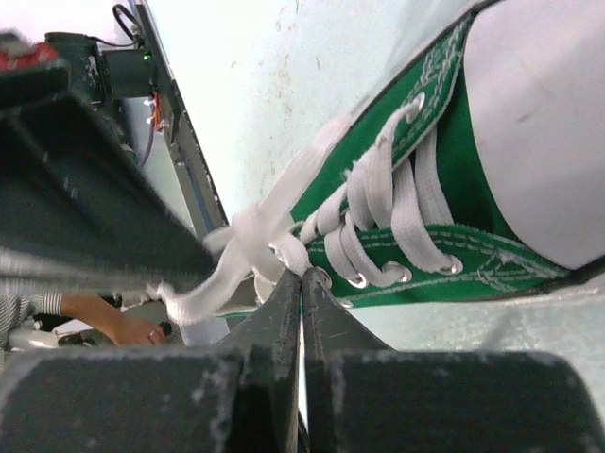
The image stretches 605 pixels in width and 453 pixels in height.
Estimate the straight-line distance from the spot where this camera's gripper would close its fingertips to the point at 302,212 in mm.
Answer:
26

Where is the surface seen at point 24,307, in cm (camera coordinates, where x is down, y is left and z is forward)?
(15.3, 52.5, 76.2)

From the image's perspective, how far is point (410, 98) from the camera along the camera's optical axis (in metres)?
0.123

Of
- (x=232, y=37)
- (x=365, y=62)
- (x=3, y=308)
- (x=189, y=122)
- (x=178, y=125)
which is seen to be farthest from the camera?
(x=3, y=308)

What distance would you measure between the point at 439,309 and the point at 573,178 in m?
0.117

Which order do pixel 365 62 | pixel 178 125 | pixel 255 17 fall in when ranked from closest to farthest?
pixel 365 62 → pixel 255 17 → pixel 178 125

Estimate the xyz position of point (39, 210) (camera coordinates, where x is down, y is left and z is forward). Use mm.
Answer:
(-5, 80, 123)

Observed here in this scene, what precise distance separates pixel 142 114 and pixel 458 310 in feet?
2.301

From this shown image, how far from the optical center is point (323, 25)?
21.9 cm

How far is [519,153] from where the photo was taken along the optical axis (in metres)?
0.091

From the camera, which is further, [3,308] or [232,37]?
[3,308]

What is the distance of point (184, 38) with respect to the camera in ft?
1.426

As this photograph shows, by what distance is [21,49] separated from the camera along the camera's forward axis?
0.416 ft

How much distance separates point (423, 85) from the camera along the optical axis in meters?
0.118

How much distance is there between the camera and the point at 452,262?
0.369 ft

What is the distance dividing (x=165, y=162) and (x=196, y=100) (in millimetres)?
221

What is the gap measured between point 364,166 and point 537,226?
0.174 ft

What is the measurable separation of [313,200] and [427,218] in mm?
54

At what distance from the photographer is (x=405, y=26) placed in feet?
0.559

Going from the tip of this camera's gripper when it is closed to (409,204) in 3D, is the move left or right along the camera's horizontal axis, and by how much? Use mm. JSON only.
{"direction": "right", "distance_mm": 31}

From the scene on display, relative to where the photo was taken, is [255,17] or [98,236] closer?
[98,236]

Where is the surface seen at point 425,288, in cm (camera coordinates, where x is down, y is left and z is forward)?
(2.0, -3.9, 12.8)

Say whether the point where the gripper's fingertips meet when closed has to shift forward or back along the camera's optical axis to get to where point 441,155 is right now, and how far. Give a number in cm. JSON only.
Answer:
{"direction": "back", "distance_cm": 3.8}

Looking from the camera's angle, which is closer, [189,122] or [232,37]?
[232,37]

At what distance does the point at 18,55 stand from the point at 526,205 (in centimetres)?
15.1

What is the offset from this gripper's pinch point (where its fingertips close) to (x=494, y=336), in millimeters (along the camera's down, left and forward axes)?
(27, -79, 15)

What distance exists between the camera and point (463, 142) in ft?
0.343
